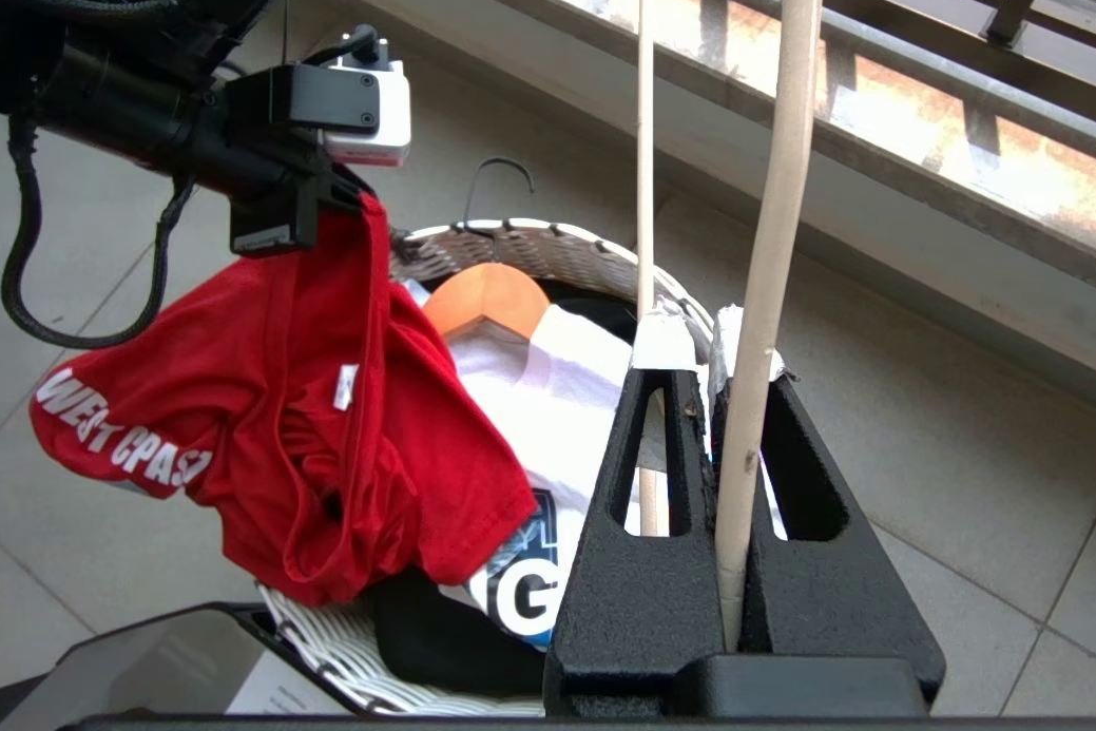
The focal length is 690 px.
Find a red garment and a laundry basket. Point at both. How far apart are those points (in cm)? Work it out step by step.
Red garment: pixel (369, 489), depth ≈ 41.6 cm
Laundry basket: pixel (557, 252), depth ≈ 52.5 cm
Offset in the image plane ≈ 18.9 cm
Depth offset = 52.5 - 41.6 = 10.9 cm
Total distance = √(offset in the image plane² + depth offset²) = √(18.9² + 10.9²) = 21.8 cm
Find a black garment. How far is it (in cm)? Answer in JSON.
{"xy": [444, 648], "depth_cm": 45.5}
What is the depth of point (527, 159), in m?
0.913
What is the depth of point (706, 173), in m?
0.789
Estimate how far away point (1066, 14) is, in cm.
50.4
